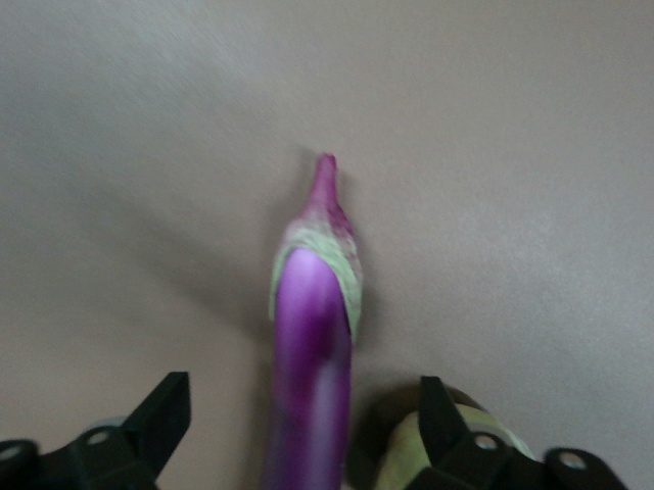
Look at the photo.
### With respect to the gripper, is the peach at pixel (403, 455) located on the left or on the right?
Hmm, right.

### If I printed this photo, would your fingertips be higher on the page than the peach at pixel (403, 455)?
Yes.

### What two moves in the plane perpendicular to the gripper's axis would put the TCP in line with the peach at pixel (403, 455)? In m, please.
Move 0.042 m to the right and 0.029 m down.

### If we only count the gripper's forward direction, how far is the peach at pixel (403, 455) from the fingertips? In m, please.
Around 0.006 m to go.

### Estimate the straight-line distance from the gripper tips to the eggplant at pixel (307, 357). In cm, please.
2.1 cm away.

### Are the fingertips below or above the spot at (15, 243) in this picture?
The fingertips appear below the spot at (15, 243) in the picture.

